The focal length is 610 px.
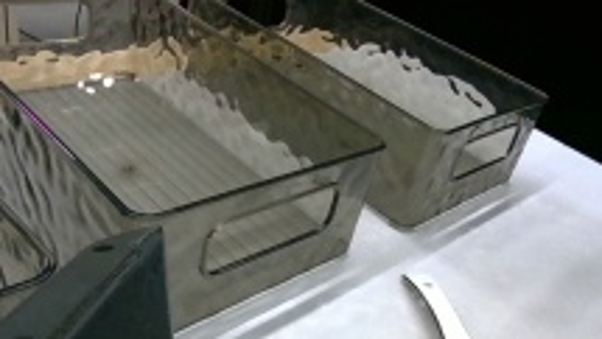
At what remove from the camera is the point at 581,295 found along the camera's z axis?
1.233 ft

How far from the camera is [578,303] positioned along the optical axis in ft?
1.206

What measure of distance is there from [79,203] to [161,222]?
0.048 metres

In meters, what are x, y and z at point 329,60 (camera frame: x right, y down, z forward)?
(0.029, -0.107, 0.612)

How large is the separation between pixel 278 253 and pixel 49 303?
234mm

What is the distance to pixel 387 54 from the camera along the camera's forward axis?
0.563 metres

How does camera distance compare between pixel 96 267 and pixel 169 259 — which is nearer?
pixel 96 267

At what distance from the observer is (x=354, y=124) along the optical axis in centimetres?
34.4

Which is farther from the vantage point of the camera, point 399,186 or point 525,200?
point 525,200

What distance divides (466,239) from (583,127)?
0.655 m

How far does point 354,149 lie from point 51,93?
238mm

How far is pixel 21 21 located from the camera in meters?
0.438

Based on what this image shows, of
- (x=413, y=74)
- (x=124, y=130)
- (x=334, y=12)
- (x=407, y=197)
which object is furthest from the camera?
(x=334, y=12)

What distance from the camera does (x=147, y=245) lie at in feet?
0.316

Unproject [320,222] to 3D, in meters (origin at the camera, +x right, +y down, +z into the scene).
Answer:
(0.013, 0.033, 0.370)

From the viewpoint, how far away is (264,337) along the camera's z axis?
0.973 ft

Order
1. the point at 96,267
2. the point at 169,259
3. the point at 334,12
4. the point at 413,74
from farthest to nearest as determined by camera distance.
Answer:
the point at 334,12 → the point at 413,74 → the point at 169,259 → the point at 96,267

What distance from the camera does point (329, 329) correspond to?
309 mm

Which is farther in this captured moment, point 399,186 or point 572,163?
point 572,163

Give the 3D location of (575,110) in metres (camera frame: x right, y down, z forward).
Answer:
(0.447, -0.096, 0.963)

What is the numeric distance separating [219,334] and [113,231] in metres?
0.078

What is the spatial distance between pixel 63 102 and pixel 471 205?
30.3cm

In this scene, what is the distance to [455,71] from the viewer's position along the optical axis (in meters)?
0.517
